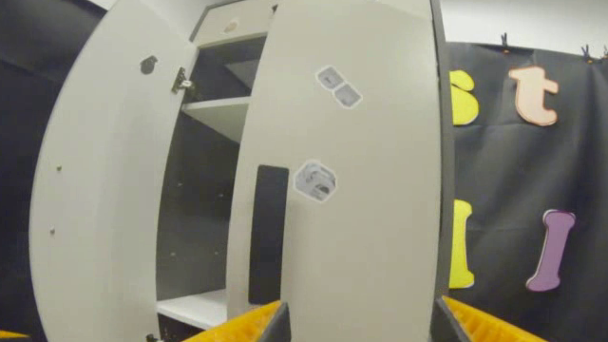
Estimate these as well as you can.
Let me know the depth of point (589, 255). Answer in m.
0.582 m
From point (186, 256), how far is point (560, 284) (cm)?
103.1 cm
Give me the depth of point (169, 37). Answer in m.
0.512 m
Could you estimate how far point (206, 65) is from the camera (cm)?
63.7 cm
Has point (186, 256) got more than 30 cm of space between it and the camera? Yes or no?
yes
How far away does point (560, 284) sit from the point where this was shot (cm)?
60.2 cm
